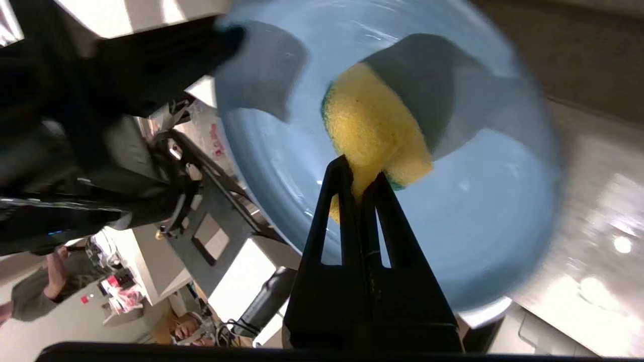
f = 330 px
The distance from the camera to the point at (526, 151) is 5.2 in.
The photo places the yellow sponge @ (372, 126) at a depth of 4.0 in.
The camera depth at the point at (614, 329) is 5.7 in.
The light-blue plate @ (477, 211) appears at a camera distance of 6.5 in.
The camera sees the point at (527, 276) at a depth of 6.4 in.
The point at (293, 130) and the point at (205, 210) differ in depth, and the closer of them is the point at (293, 130).
